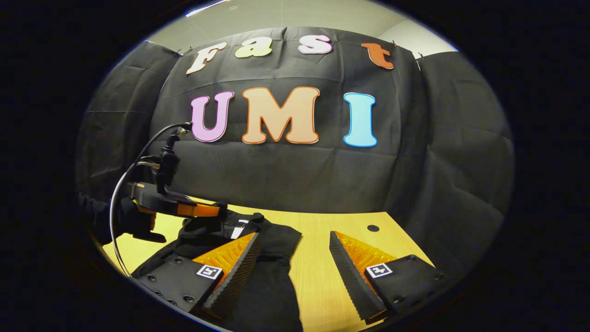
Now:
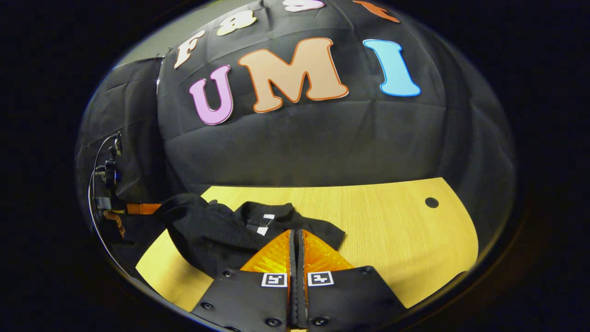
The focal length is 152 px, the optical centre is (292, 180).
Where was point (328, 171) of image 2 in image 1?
[289, 199]
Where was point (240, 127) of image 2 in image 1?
[225, 150]
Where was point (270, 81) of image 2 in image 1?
[261, 118]
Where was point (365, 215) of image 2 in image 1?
[316, 233]
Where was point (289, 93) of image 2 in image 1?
[273, 133]
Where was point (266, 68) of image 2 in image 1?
[261, 105]
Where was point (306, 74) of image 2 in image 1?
[290, 119]
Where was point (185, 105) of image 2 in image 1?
[182, 114]
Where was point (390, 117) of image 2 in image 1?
[346, 162]
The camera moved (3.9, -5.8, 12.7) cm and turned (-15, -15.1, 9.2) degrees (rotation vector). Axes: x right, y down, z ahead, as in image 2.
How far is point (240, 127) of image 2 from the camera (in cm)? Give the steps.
Same point in image 1: (225, 150)
Lens distortion: too large to triangulate
Depth by eye ≈ 57.2 cm
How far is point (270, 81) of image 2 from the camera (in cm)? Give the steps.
Same point in image 1: (261, 118)
Lens distortion: too large to triangulate
Depth by eye ≈ 43.7 cm
